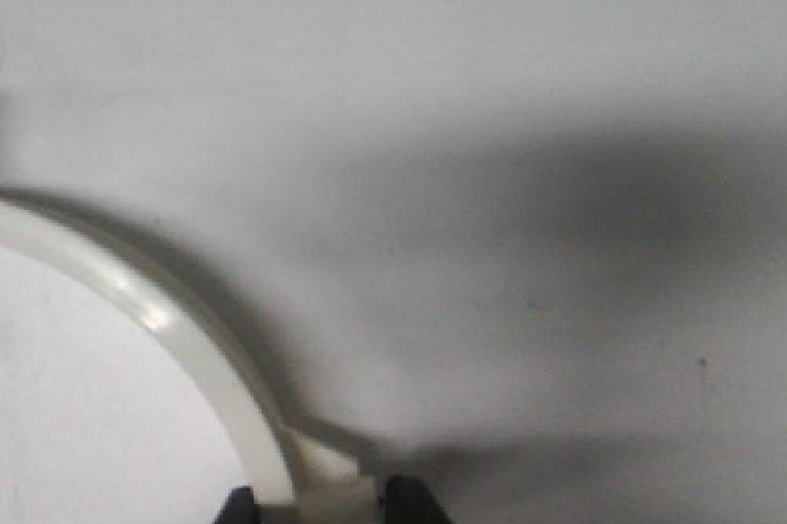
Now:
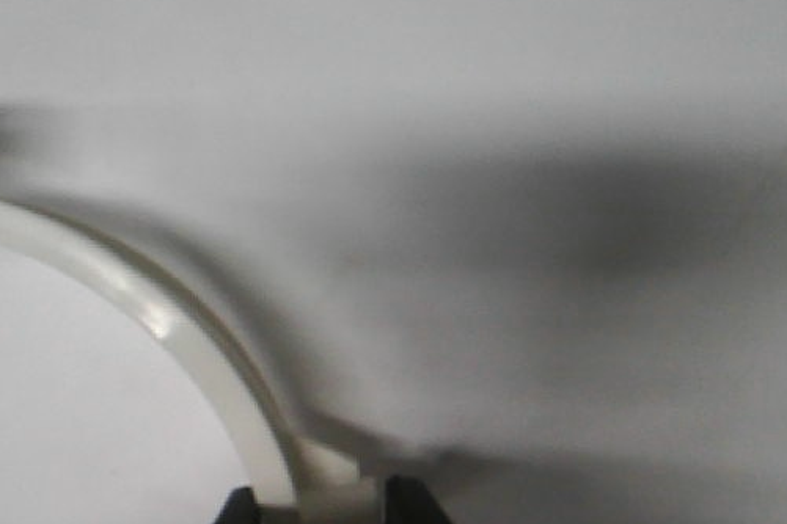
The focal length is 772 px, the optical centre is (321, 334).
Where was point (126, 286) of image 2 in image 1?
moved
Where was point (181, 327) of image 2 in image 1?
moved
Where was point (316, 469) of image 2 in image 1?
moved
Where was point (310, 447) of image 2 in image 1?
moved
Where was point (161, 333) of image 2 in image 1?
moved
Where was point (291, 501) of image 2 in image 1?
moved
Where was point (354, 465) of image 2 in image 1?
moved
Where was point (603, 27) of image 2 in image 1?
out of view
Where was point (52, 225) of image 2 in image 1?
moved
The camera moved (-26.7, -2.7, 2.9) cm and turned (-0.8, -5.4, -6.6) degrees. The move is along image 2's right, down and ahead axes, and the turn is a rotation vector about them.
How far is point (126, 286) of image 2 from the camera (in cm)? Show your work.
Match in image 1: it moved, so can't triangulate
Estimated depth ≈ 10.6 cm
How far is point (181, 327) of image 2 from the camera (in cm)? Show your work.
Match in image 1: it moved, so can't triangulate
Estimated depth ≈ 10.6 cm
